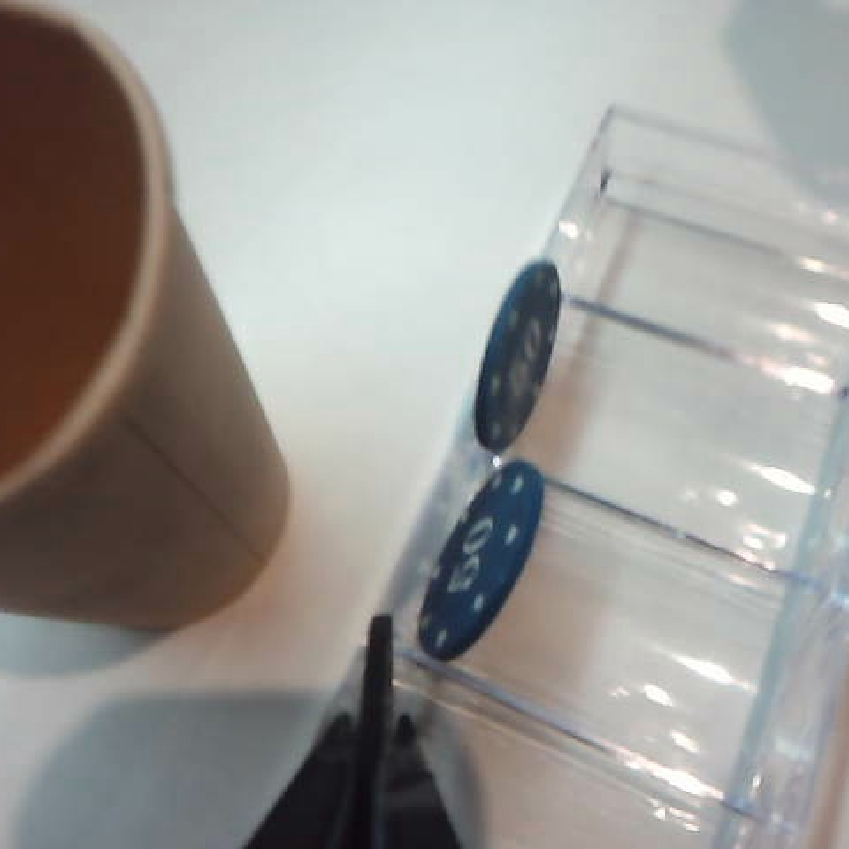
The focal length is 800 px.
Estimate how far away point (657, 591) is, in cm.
16.0
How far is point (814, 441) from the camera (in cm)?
17.0
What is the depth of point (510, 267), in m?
0.192
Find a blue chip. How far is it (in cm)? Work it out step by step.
Pixel: (485, 556)
Endpoints: (430, 653), (533, 467)
Size in pixels = √((533 − 430)² + (653 − 467)²) = 213 px
Actual size ≈ 3.6 cm
Depth = focal length × actual size ÷ size in pixels = 800 × 3.6 ÷ 213 = 13.5 cm
